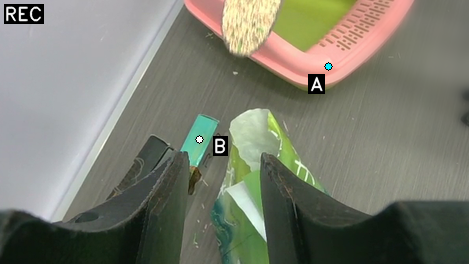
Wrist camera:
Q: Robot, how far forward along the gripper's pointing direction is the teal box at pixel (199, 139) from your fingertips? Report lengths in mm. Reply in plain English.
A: It's 219 mm.
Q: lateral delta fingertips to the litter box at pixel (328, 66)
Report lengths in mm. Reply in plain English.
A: Approximately 146 mm right.
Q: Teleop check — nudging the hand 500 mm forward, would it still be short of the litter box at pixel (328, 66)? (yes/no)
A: no
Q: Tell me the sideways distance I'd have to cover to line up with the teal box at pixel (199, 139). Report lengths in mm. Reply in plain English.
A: Roughly 45 mm left.
